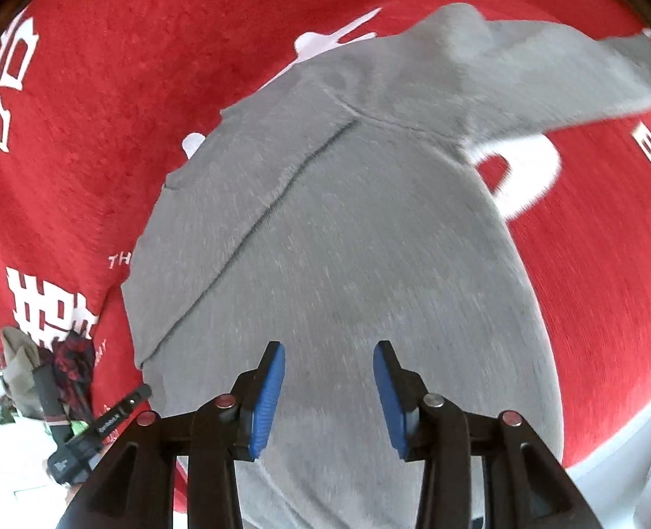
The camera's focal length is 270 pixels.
I'd like the distance from the camera to point (188, 176).
A. 12 inches
B. 5 inches
=> A
Okay, how far behind point (509, 346) does point (265, 464) sit?
A. 4 inches
B. 2 inches
=> B
Find the depth of point (497, 389).
A. 21 inches
B. 10 inches
C. 4 inches
D. 2 inches
=> C
Find out if point (145, 390) is farther than 20 inches from the camera
A. No
B. Yes
=> A
How far away does point (317, 470) sit from the point where this was shot?
A. 3 inches
B. 13 inches
C. 6 inches
D. 1 inch
=> C
Camera-to-point (249, 381) range?
A. 1 inch
B. 2 inches
C. 3 inches
=> C
Find the distance between point (265, 464) and point (188, 176).
A. 13 inches
B. 19 inches
=> A
Quick check: how far is point (509, 346) from point (249, 381)?
A. 9 inches
B. 5 inches
=> B
